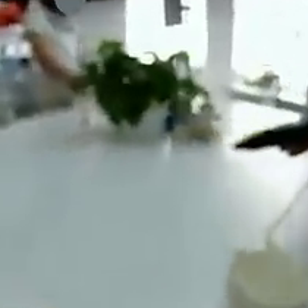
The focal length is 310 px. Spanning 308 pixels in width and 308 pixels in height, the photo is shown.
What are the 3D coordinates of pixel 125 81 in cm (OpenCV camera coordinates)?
(-7.1, -20.3, 85.1)

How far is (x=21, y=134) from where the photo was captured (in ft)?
3.444

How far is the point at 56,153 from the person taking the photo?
822mm

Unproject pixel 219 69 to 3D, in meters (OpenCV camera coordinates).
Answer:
(1.173, -1.517, 5.322)

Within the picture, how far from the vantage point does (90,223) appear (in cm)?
47.4

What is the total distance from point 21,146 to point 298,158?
0.858 m

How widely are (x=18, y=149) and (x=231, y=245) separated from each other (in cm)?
68.2

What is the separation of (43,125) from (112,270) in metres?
0.917

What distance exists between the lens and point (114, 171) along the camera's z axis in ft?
2.283

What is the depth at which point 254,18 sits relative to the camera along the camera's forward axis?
480.0 centimetres

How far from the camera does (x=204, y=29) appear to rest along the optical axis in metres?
5.240

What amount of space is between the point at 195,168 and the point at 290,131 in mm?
350

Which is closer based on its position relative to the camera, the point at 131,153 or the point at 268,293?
the point at 268,293

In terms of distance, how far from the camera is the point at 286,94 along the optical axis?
11.044ft

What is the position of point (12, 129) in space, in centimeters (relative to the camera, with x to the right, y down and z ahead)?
(-53.4, -11.4, 112.3)

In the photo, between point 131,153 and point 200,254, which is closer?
point 200,254

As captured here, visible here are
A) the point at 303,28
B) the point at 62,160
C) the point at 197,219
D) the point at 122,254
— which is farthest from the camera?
the point at 303,28

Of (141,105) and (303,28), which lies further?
(303,28)

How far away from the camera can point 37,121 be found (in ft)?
4.097

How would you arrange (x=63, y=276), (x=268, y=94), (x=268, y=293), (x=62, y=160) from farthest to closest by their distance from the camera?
(x=268, y=94), (x=62, y=160), (x=63, y=276), (x=268, y=293)

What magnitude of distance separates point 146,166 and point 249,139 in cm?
34.7

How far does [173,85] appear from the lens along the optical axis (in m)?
0.885

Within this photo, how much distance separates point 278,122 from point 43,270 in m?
1.413
